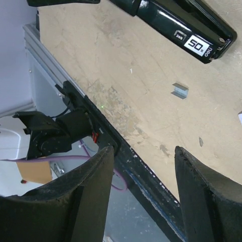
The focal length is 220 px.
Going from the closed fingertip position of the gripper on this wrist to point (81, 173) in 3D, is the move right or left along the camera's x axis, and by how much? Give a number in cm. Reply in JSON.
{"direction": "left", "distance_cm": 3.1}

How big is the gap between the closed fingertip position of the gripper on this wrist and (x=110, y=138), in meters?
0.30

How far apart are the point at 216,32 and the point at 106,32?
19.5 cm

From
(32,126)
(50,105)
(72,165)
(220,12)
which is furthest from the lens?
(72,165)

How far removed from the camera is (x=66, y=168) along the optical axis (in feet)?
2.54

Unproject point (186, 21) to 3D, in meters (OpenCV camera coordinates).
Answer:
(0.057, -0.087, 0.186)

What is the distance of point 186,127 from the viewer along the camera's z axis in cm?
29.3

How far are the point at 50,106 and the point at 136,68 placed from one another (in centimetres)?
40.9

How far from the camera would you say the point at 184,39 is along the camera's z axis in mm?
195

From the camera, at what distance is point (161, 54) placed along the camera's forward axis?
10.91 inches

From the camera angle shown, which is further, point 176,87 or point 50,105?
point 50,105

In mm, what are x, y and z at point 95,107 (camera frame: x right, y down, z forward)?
(-52, -29, 468)

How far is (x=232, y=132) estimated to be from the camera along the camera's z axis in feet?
0.79

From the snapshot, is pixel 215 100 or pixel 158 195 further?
pixel 158 195

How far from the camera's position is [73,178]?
0.301 feet

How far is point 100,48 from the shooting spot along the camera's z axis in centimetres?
37.4

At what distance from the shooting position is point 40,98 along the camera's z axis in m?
0.70

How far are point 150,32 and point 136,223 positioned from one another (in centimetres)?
44.2

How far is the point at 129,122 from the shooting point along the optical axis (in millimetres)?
395

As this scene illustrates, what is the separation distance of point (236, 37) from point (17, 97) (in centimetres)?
69.7

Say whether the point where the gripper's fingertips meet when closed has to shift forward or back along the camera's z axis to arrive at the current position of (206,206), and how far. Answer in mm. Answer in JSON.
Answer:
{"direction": "back", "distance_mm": 76}

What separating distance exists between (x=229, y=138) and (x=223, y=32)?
0.392 ft

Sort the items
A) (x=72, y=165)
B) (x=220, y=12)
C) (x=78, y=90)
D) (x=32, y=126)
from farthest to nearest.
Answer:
(x=72, y=165) → (x=78, y=90) → (x=32, y=126) → (x=220, y=12)

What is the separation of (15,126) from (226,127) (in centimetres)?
33.1

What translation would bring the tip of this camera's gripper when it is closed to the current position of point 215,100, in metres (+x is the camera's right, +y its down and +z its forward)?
(0.094, -0.051, 0.095)

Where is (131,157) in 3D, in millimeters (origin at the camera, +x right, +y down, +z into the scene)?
(21, 72, 434)

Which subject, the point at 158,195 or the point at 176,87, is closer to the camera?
the point at 176,87
